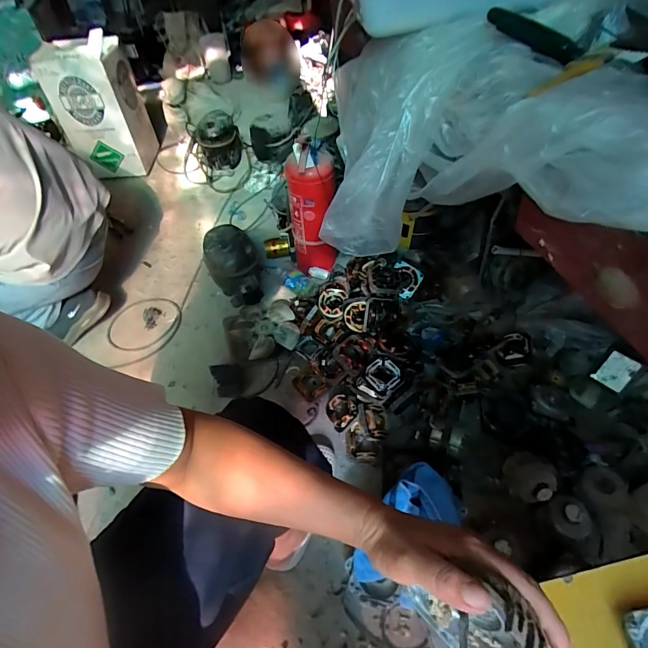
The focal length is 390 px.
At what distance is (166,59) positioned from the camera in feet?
6.14

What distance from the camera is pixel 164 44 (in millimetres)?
1841

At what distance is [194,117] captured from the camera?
1.54m

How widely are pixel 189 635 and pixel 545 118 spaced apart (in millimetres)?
667

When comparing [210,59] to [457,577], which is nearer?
[457,577]

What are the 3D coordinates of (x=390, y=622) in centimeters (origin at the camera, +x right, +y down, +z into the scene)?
(12.0, 54.3, 72.1)

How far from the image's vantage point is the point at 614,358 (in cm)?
94.2

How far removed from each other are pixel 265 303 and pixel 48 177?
606 mm

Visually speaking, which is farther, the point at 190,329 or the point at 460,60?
the point at 190,329

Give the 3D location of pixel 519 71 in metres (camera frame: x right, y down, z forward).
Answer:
(0.233, -0.302, 0.476)

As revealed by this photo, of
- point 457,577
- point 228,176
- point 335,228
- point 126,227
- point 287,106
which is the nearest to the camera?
point 457,577

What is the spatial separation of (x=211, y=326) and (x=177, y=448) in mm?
769

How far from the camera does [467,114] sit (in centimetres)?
51.0

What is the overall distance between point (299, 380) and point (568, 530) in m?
0.62

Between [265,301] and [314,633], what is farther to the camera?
[265,301]

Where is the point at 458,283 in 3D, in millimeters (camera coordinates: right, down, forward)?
(378, -115, 1124)

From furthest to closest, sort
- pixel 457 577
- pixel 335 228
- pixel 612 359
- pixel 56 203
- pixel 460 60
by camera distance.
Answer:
pixel 612 359 → pixel 56 203 → pixel 335 228 → pixel 460 60 → pixel 457 577

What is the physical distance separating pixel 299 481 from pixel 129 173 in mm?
1521

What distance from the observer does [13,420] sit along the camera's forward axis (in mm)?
204

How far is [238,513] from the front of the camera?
0.37 metres

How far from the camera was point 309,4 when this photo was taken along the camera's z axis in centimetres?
160.3

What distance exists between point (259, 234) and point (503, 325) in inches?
32.64

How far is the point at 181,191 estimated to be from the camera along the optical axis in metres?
1.47
